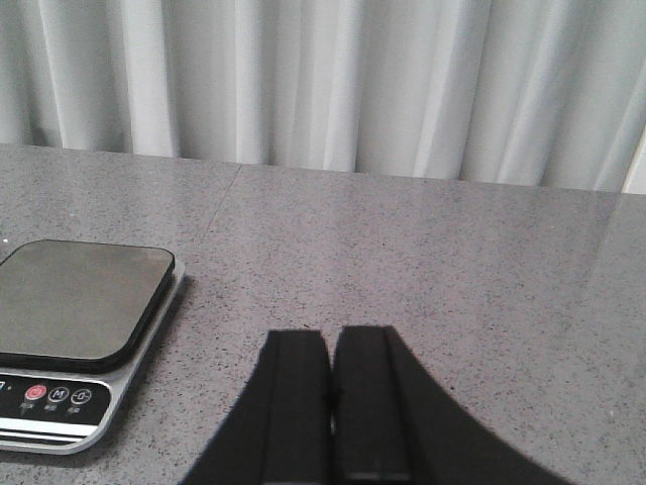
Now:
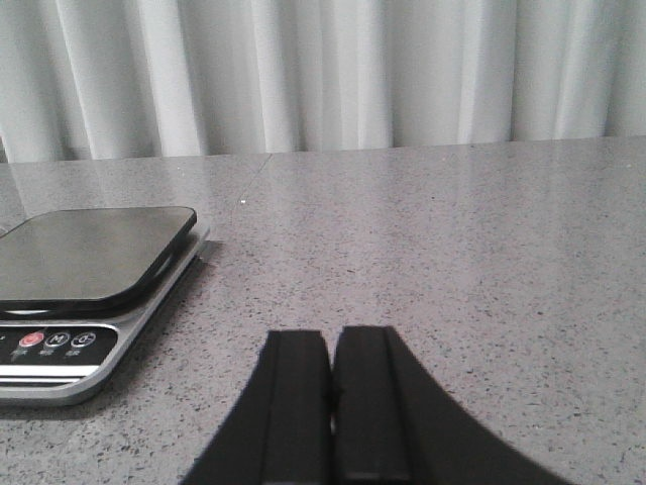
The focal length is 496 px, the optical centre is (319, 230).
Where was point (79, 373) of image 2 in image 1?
[81, 432]
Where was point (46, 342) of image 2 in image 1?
[49, 396]
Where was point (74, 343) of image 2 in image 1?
[73, 399]
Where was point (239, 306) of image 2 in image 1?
[210, 357]
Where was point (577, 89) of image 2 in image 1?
[523, 140]
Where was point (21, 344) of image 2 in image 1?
[27, 396]
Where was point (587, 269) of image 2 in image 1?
[497, 343]
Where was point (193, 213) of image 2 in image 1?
[172, 259]
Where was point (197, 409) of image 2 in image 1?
[175, 464]
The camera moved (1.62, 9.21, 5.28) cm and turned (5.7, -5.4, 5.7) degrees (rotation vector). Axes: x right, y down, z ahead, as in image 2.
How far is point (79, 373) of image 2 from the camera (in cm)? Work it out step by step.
Same point in image 1: (81, 432)
Lens distortion: small
Corrected for the turn = (81, 432) rotated by (-5.7, 5.4, -5.7) degrees = (150, 504)
Parallax in y = 504 - 373 = 131 px
Pixels from centre = 504 - 230 = 274 px
Depth = (focal length × move down - pixels from centre × move ahead) / parallax = (496 × 9.21 - 274 × 5.28) / 131 = (4568.16 - 1446.72) / 131 = 3121.44 / 131 = 23.8 cm
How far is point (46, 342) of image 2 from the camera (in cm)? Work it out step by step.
Same point in image 1: (49, 396)
Lens distortion: small
Corrected for the turn = (49, 396) rotated by (-5.7, 5.4, -5.7) degrees = (117, 468)
Parallax in y = 468 - 342 = 126 px
Pixels from centre = 468 - 230 = 238 px
Depth = (focal length × move down - pixels from centre × move ahead) / parallax = (496 × 9.21 - 238 × 5.28) / 126 = (4568.16 - 1256.64) / 126 = 3311.52 / 126 = 26.3 cm
